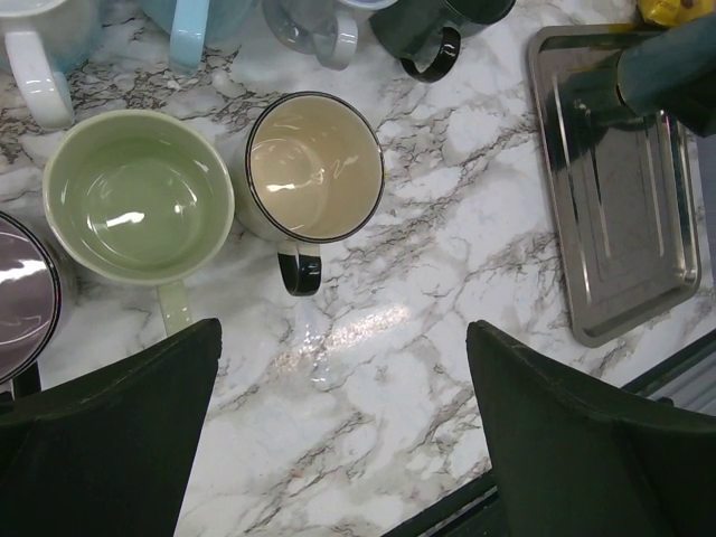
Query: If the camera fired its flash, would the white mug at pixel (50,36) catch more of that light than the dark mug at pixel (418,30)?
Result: Yes.
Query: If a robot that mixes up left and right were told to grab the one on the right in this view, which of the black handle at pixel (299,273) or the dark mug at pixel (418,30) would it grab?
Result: The black handle.
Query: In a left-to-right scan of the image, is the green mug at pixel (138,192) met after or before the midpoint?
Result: Before.
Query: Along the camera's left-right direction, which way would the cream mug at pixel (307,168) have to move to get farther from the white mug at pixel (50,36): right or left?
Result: Right.
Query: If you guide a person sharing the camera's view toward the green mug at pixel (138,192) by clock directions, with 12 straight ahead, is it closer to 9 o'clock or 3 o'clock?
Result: 9 o'clock.
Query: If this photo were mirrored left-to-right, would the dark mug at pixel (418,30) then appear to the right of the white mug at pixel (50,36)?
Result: No.
